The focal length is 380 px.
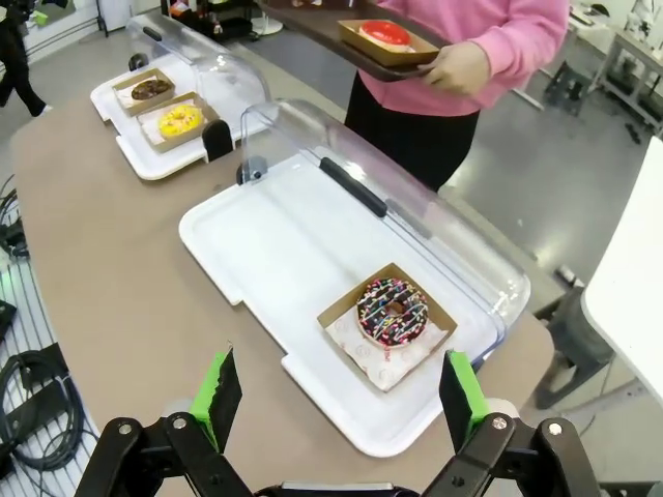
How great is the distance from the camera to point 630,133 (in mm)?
2886

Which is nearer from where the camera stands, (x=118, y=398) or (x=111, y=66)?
(x=118, y=398)

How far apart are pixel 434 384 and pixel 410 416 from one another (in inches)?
2.17

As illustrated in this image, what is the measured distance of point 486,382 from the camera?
18.82 inches

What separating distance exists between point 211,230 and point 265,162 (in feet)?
0.463

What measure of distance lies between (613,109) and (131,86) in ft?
14.849

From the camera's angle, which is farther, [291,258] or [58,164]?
[58,164]

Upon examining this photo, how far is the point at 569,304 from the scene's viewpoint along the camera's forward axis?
45.85 inches

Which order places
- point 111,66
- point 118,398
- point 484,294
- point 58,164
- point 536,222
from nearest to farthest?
point 484,294 → point 118,398 → point 58,164 → point 536,222 → point 111,66

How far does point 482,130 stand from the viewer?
2343 millimetres

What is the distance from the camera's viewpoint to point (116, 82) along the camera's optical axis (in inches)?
30.48

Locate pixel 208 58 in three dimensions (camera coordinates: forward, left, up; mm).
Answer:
(542, 207, 333)

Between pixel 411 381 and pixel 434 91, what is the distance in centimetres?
63.3

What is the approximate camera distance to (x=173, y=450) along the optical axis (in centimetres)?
8.6

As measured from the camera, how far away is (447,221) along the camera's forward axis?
38.5cm

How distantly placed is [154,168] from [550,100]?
3438 millimetres

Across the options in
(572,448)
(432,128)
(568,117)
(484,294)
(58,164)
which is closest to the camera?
(572,448)

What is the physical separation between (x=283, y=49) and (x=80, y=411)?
296.4 cm

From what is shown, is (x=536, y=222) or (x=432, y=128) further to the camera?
(x=536, y=222)

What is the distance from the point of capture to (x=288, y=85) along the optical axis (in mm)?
2392

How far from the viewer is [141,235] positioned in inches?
21.86

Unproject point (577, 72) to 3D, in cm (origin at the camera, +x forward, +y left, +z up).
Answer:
(253.5, -217.7, 164.1)

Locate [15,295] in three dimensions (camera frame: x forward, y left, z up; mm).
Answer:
(609, 699, -84)
